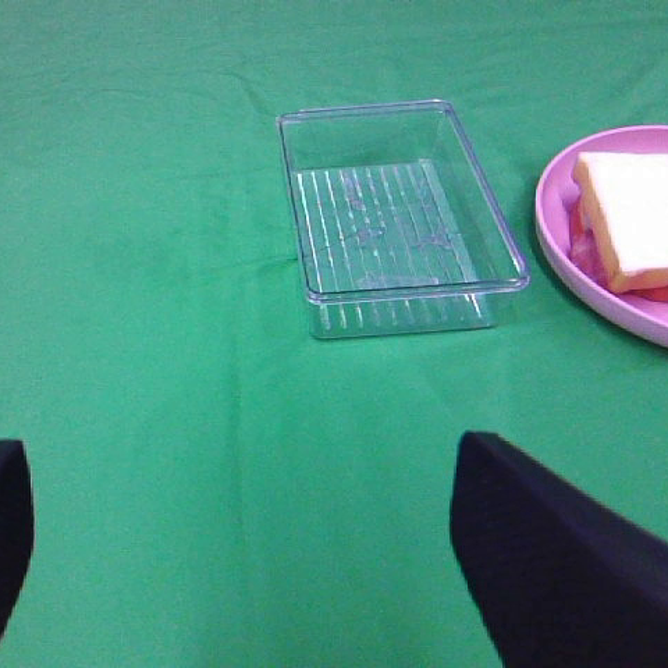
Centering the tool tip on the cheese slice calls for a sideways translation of 26.0 cm right.
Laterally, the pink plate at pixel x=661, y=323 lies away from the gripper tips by 25.4 cm right.
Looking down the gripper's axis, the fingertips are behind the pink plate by 27.4 cm.
